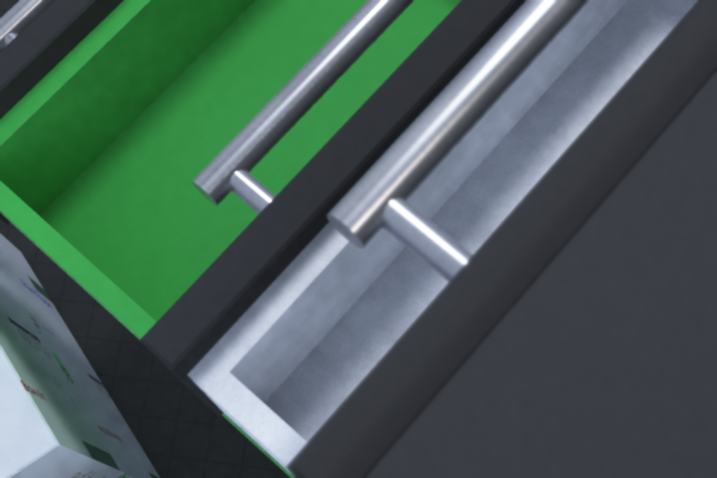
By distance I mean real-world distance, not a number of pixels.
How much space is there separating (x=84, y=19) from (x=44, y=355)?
174 mm

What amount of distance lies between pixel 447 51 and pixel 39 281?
1.402 feet

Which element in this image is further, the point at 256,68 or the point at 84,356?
the point at 84,356

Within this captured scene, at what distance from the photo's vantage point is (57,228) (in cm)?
48.2

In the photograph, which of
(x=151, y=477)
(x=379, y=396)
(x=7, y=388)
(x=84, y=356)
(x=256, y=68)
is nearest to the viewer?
(x=379, y=396)

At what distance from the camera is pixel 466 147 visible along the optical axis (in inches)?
13.89

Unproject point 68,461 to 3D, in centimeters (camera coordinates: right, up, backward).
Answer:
(-11.8, -9.0, -45.5)

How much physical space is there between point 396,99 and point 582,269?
12.8 centimetres

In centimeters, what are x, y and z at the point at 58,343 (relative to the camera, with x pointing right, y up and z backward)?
(-15.8, -5.5, -59.1)

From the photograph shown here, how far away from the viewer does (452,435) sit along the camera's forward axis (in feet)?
0.60

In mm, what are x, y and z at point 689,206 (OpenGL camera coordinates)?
(57, 6, -193)

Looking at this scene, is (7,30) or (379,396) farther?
(7,30)

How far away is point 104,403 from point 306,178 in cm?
34.9

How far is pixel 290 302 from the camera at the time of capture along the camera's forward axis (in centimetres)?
30.7

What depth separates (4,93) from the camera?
1.369 ft

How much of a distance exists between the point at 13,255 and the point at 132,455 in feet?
0.45

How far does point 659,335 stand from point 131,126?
0.35 m

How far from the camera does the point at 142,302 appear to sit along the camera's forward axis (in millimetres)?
471

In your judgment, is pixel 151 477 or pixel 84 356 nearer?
pixel 151 477

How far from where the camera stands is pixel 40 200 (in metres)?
0.48

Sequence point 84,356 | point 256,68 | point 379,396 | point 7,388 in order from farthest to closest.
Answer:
point 84,356
point 256,68
point 7,388
point 379,396

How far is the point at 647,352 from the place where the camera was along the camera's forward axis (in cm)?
18.6

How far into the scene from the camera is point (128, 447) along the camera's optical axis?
0.59 m
